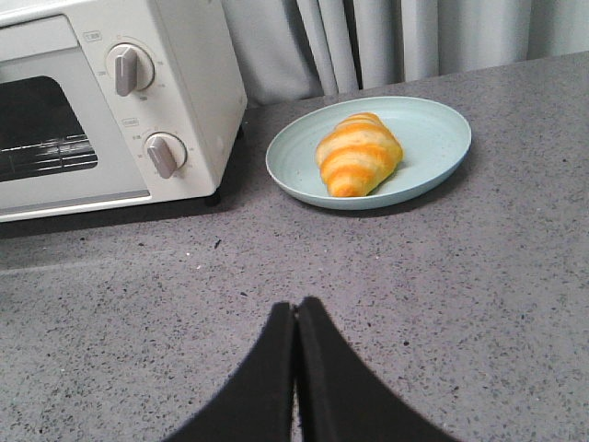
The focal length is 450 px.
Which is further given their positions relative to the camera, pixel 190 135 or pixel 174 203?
pixel 174 203

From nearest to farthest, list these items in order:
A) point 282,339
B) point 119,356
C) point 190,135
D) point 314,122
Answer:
point 282,339 < point 119,356 < point 190,135 < point 314,122

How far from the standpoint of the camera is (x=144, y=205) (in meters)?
0.477

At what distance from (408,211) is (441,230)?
0.038 meters

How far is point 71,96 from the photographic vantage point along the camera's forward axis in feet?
1.272

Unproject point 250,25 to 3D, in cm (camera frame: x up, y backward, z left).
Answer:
(24.8, -60.3, 6.3)

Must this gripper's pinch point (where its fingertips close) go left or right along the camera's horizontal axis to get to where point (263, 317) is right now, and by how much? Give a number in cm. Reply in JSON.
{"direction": "left", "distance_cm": 2.5}

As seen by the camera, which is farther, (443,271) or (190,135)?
(190,135)

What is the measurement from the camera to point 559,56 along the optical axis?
1.895 feet

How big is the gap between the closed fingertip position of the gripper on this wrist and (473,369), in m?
0.183

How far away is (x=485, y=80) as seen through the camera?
563 millimetres

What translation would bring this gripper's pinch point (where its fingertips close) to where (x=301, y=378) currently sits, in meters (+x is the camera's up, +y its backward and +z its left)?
(-0.002, 0.024, 0.000)

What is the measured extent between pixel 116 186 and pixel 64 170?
0.052m

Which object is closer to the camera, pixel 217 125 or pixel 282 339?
pixel 282 339

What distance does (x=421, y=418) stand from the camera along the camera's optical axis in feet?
0.214

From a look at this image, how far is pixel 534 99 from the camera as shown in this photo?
1.628ft

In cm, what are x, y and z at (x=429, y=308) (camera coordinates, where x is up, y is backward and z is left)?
(-6.4, -29.8, -8.6)

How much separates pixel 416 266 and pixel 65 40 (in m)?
0.326

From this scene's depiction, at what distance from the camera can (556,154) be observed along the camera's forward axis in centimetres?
40.8

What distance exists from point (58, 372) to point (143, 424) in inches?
3.45

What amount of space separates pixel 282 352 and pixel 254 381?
11 millimetres

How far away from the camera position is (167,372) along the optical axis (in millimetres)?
299

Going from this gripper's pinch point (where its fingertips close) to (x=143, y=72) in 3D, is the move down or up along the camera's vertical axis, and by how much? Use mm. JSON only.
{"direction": "up", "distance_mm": 140}

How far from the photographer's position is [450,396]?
0.249 meters

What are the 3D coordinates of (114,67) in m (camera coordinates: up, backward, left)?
(0.112, -0.353, 0.143)

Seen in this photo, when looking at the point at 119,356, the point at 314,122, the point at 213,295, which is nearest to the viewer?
the point at 119,356

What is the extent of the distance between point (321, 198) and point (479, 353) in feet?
0.581
